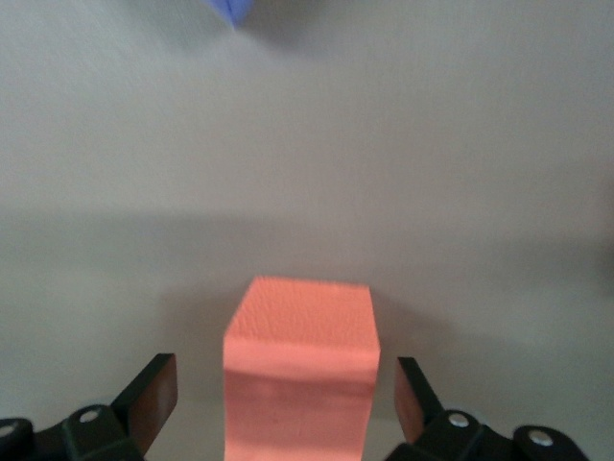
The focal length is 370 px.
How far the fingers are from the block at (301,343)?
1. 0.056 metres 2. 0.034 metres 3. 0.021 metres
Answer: 2
